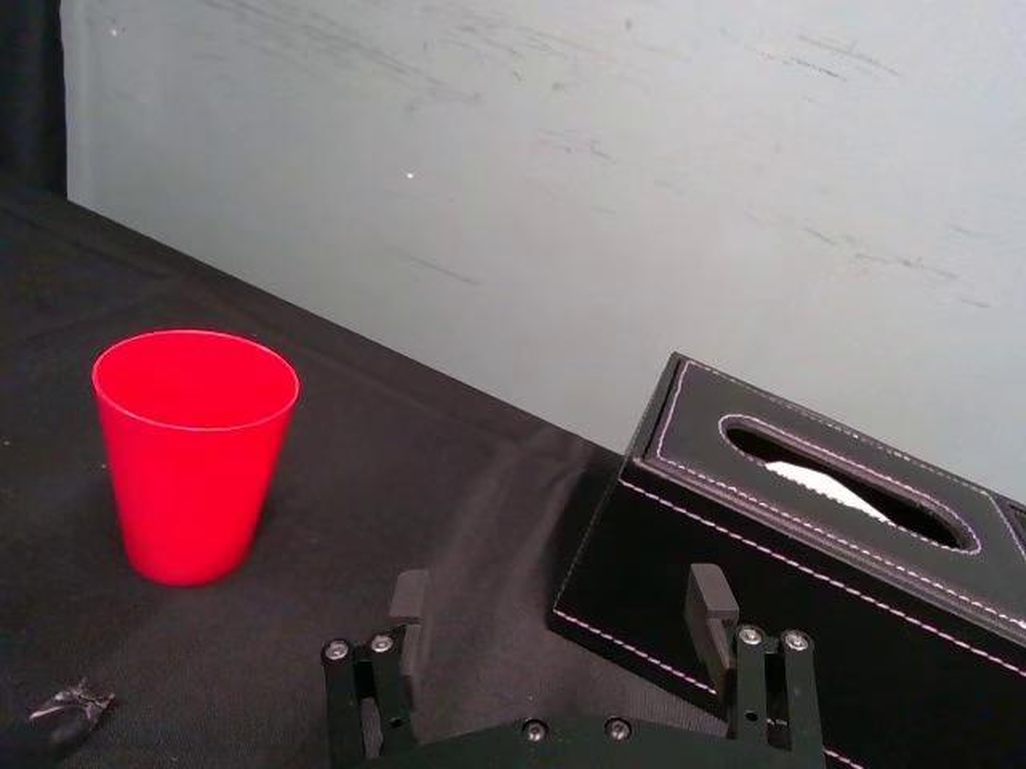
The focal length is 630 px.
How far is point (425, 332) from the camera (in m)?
0.759
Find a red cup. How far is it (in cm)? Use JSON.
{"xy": [196, 449], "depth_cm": 19.5}
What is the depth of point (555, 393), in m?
0.737
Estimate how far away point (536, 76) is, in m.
0.614
